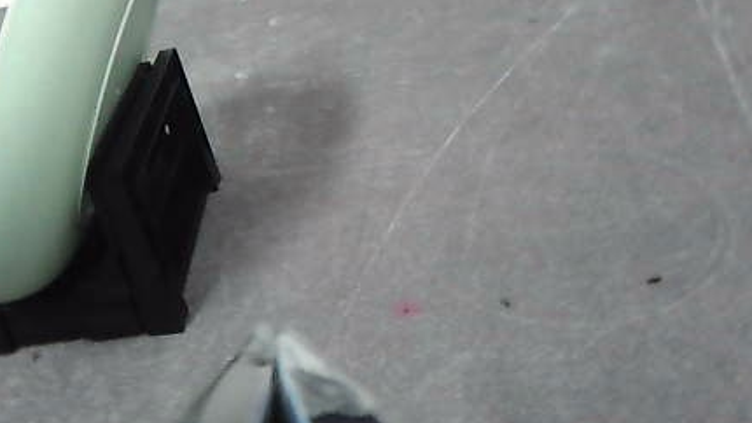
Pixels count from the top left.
Input: How much more forward travel do the fingers need to be level with the green plate located at (74,39)? In mm, please. Roughly is fine.
Output: 134mm
Input: Align with the green plate located at (74,39): left or right?
Output: left
Input: in gripper-cam coordinates, is the green plate located at (74,39) an up move or a down move?
Output: up
